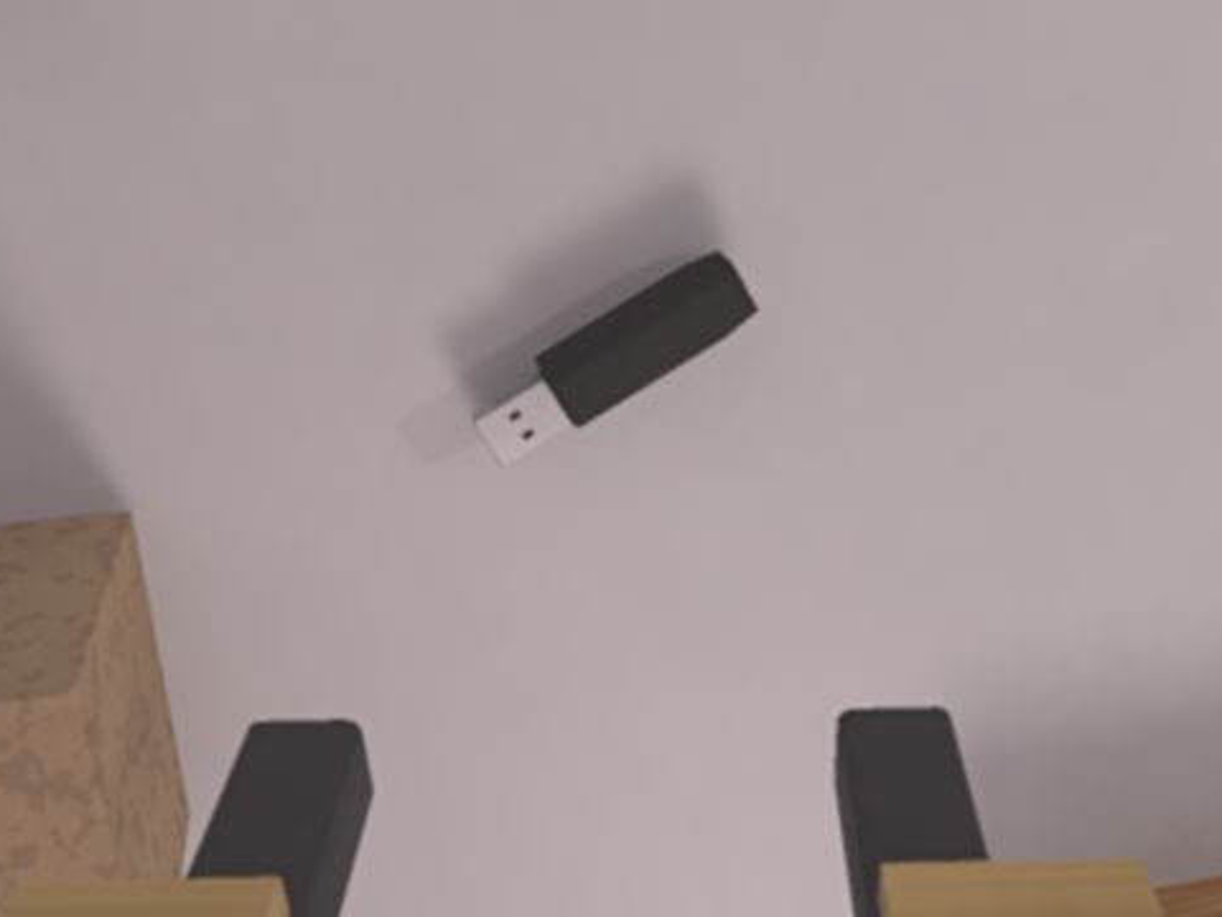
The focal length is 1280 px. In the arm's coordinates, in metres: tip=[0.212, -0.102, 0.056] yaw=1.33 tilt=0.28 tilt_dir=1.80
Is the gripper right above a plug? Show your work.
Plug: at (619, 355)
Going straight down, the gripper lands at: (512, 474)
Gap right in the image: about 0.015 m
Gap up in the image: about 0.021 m
Image right, in the arm's axes = (cos(yaw), sin(yaw)) = (cos(1.33), sin(1.33)) = (0.238, 0.971)
Image up, in the arm's axes = (-sin(yaw), cos(yaw)) = (-0.971, 0.238)
Move = gap right * image right + gap up * image up = 0.015 * (0.238, 0.971) + 0.021 * (-0.971, 0.238) = (-0.017, 0.020) m
Goal = tip + move = (0.212, -0.102) + (-0.017, 0.020) = (0.195, -0.082) m
Length of the move = sqrt((-0.017)^2 + 0.020^2) = 0.026 m
Lined up (within 0.02 m)? 0.026 >= 0.02, so no
